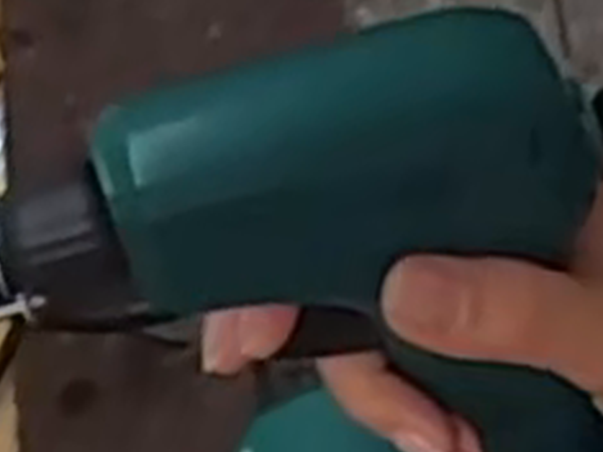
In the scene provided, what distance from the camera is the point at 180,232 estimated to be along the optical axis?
29.8 centimetres

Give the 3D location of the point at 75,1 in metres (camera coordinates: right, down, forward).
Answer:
(-0.183, -0.182, 1.347)

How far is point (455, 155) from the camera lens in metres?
0.308

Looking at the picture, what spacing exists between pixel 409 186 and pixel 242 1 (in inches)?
39.41

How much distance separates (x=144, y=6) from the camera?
131.5 centimetres

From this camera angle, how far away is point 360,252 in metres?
0.319

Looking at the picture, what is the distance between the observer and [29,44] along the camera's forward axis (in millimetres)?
1225

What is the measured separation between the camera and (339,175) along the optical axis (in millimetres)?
301

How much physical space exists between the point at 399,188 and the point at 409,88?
0.022 m

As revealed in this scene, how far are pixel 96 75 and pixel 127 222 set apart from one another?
975 millimetres

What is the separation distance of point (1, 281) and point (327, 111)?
0.067 m

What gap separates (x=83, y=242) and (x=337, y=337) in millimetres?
75

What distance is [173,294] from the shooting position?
31.1 cm

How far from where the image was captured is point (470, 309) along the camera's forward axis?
1.056 ft

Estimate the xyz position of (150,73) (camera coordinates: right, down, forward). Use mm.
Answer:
(-115, -116, 1267)

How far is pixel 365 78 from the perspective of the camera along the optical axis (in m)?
0.294

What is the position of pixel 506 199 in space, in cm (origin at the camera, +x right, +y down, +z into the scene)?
(3.8, -0.5, 31.8)
